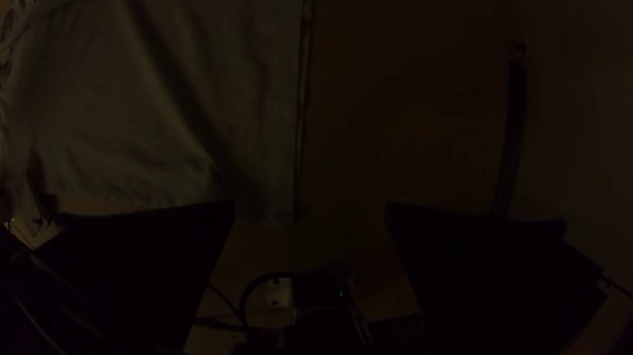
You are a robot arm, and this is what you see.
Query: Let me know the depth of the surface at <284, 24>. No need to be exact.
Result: About 19 cm.
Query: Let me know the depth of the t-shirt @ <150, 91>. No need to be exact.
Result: About 19 cm.
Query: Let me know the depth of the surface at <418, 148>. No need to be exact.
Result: About 25 cm.
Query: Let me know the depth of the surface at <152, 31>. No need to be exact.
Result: About 17 cm.
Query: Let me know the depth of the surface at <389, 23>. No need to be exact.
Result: About 21 cm.
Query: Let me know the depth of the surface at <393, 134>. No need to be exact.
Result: About 24 cm.
